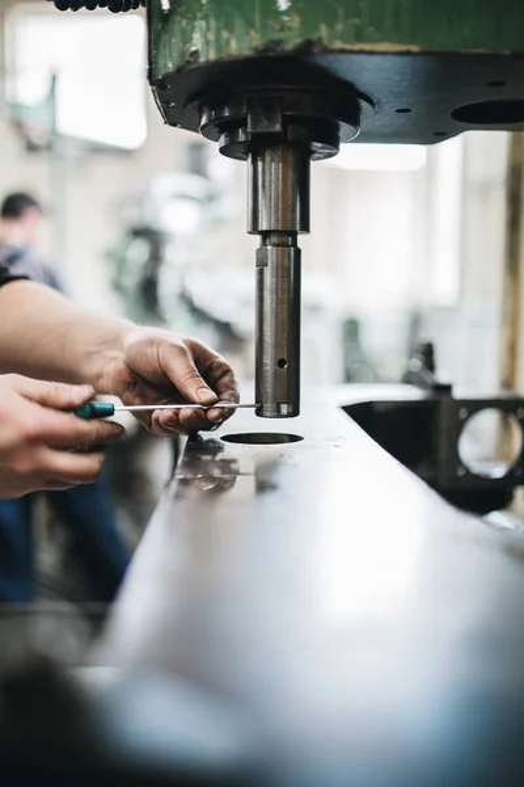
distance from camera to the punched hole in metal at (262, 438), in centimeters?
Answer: 100.3 cm
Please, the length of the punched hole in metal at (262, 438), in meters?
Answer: 0.067 m
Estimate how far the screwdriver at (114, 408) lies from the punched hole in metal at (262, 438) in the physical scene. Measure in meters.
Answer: 0.129 m
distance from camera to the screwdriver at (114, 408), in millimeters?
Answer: 950 mm
